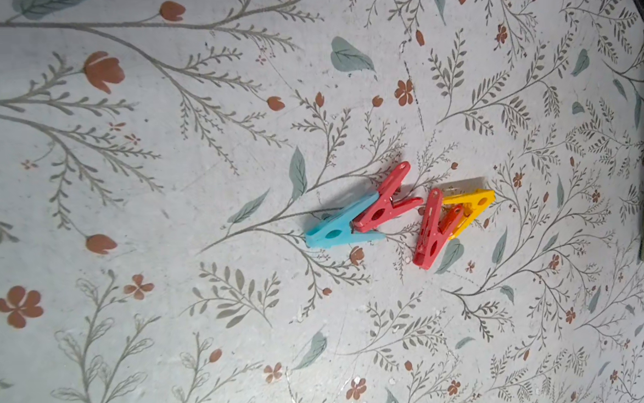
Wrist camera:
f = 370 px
camera depth of the surface at column 487, row 93: 29 centimeters
further back: the surface at column 598, row 279 or the surface at column 128, row 161: the surface at column 598, row 279
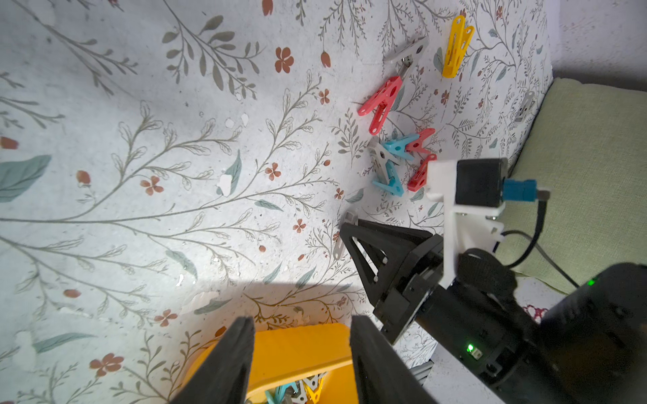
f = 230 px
camera depth of the surface at column 341, row 111: 21 centimeters
further back: the surface at column 324, row 377 or the surface at column 220, row 226: the surface at column 324, row 377
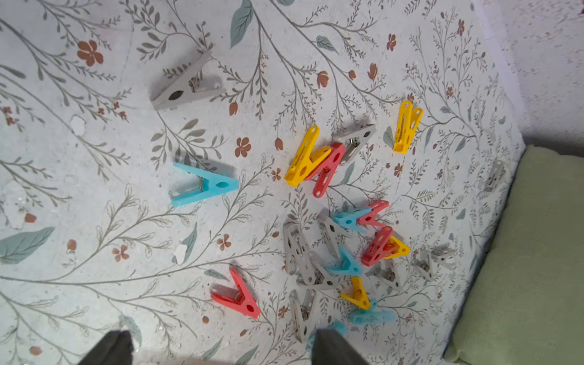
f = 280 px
camera depth of the surface at column 103, row 95: 16 centimeters
further back: the surface at column 60, row 194 or the surface at column 561, row 83: the surface at column 561, row 83
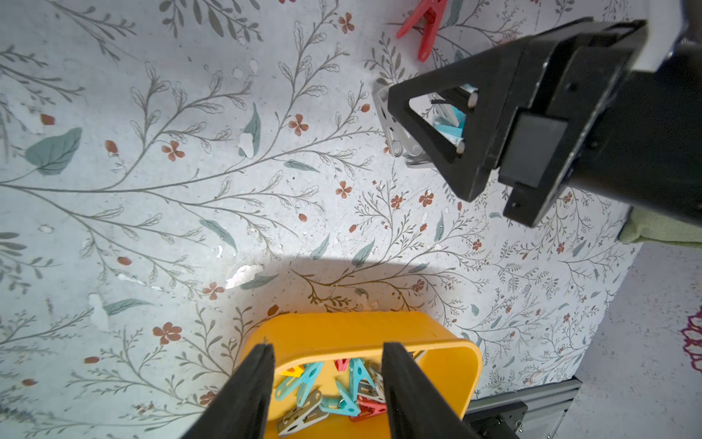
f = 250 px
camera depth of the surface at column 438, row 117: 23 centimeters
